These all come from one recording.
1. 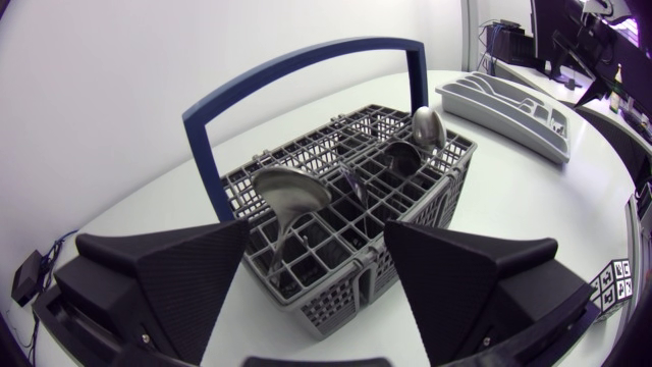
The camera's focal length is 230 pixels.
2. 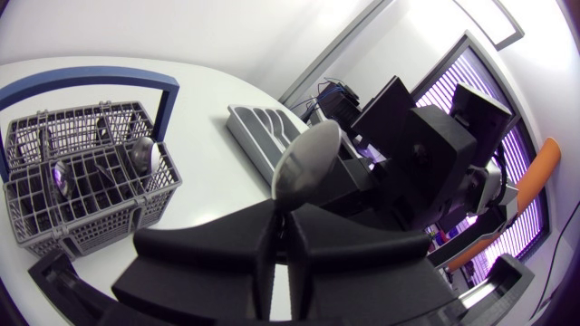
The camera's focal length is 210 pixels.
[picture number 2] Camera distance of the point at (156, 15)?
42.6 cm.
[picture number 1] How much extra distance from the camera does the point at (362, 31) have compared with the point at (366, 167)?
48.2 cm.
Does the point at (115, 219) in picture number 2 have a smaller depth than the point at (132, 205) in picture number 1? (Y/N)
Y.
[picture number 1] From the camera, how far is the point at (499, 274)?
3.7 cm.
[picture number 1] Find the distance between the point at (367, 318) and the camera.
18.6 cm.
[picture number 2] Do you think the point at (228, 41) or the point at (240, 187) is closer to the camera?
The point at (240, 187).
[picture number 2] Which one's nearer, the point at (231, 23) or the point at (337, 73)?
The point at (231, 23).
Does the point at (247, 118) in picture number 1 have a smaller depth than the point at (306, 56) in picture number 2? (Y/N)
Y.
